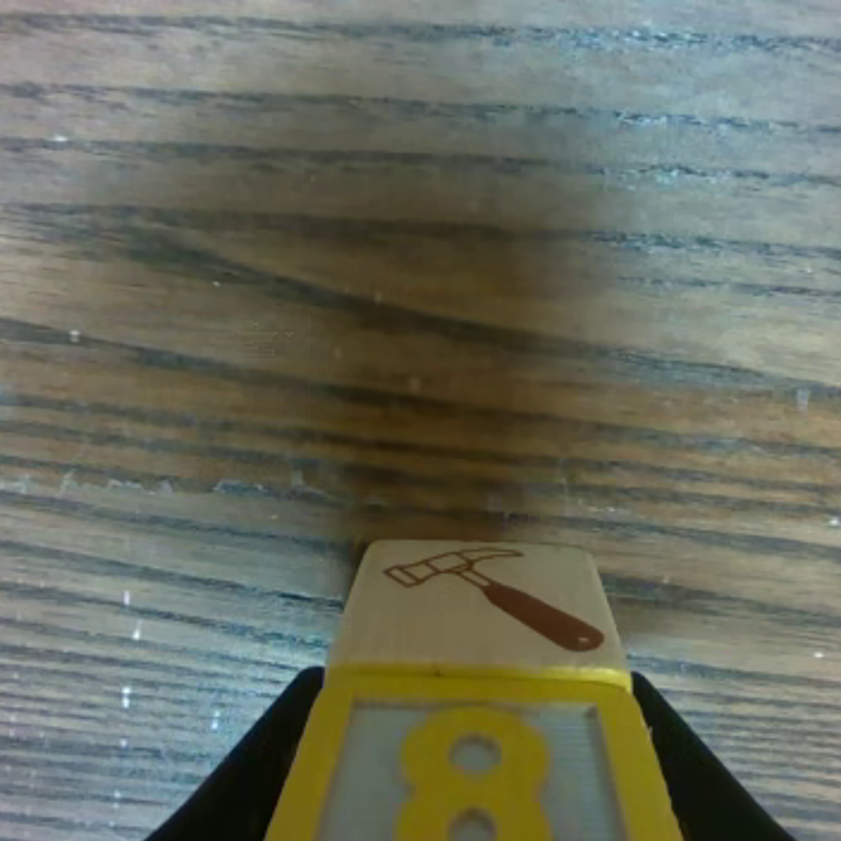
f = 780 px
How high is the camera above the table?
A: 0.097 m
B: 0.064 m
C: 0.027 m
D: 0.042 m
A: 0.097 m
